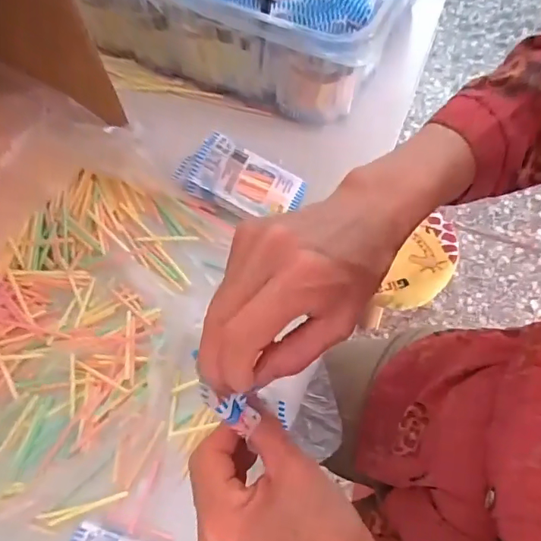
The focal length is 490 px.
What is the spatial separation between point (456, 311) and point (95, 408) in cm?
94.8

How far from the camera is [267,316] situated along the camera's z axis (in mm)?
218

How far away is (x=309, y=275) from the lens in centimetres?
22.0

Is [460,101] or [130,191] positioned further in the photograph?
[130,191]

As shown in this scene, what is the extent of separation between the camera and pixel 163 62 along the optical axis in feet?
1.989

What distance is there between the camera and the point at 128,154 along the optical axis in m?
0.491

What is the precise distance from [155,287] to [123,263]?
0.041 meters

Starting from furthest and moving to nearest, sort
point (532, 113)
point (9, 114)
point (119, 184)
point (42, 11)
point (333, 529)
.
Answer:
1. point (119, 184)
2. point (9, 114)
3. point (42, 11)
4. point (532, 113)
5. point (333, 529)

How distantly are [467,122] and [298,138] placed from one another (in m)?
0.286

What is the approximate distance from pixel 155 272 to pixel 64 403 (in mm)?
140

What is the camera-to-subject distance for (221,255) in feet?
1.548

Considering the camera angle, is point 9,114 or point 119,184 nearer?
point 9,114

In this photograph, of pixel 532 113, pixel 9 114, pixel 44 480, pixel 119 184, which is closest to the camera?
pixel 532 113

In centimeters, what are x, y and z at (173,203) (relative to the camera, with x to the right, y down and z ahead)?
(-9.4, -6.1, 50.2)

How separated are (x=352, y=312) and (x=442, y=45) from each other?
1721 millimetres

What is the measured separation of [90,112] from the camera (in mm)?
471

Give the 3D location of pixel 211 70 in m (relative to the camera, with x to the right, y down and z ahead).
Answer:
(-0.061, -0.206, 0.558)

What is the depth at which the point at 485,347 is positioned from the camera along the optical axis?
1.315ft

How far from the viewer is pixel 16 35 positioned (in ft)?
1.459

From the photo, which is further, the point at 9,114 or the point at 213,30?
the point at 213,30

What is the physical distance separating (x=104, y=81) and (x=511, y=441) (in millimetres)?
418

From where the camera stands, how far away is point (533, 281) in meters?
1.177

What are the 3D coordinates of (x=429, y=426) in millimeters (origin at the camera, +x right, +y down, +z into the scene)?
(139, 137, 403)
